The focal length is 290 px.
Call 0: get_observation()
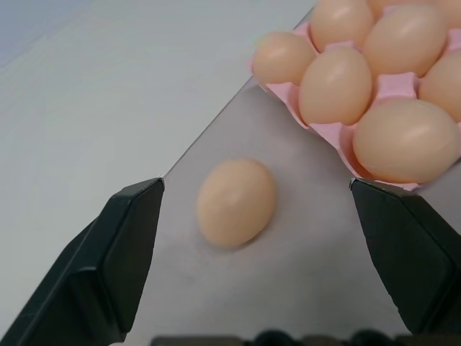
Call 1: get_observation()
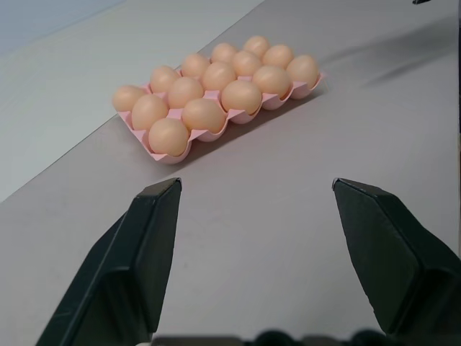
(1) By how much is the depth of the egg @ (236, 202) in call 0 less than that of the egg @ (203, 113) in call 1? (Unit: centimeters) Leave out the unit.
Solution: 14.2
